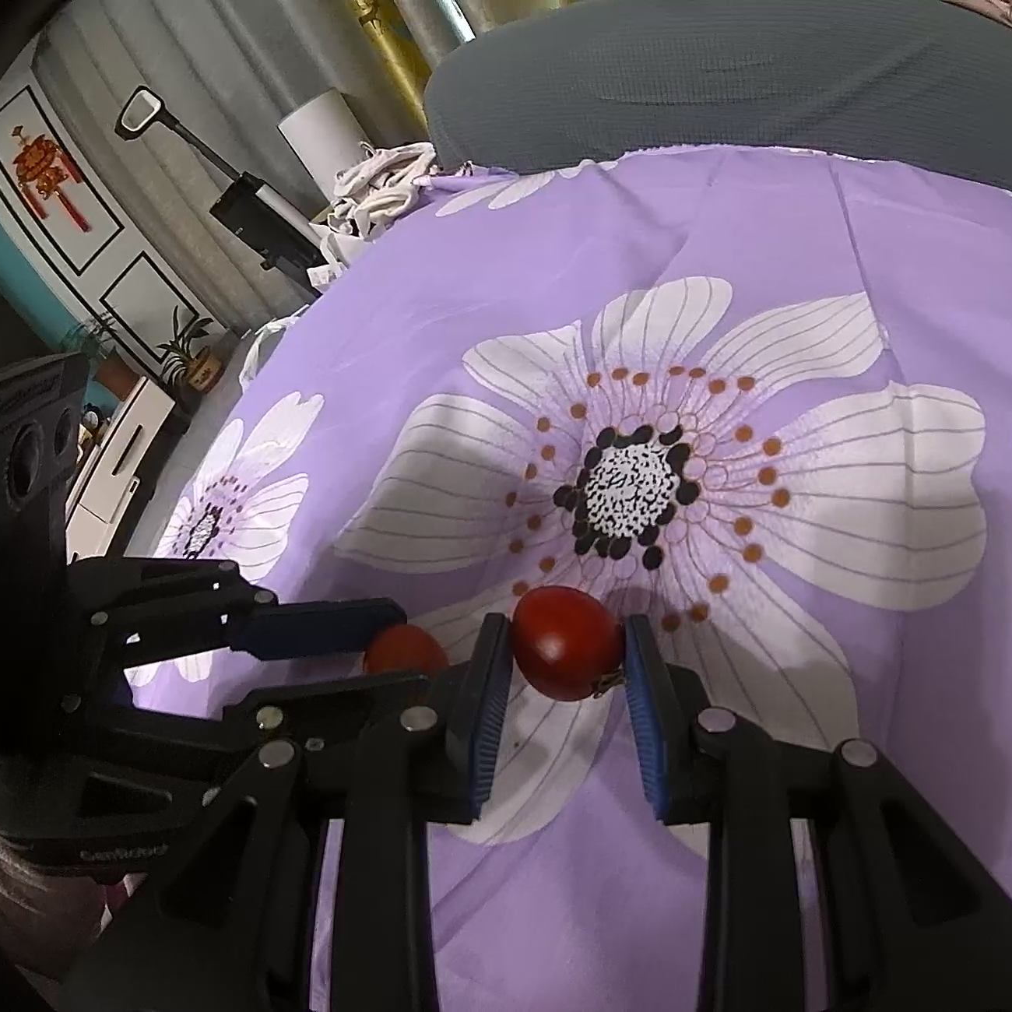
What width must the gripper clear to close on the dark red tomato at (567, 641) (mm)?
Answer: 29 mm.
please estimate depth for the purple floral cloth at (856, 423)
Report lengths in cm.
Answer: 12.8 cm.
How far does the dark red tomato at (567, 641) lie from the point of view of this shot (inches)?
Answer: 4.2 in.
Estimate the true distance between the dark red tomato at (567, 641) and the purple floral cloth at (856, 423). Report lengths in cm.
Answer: 10.8 cm.
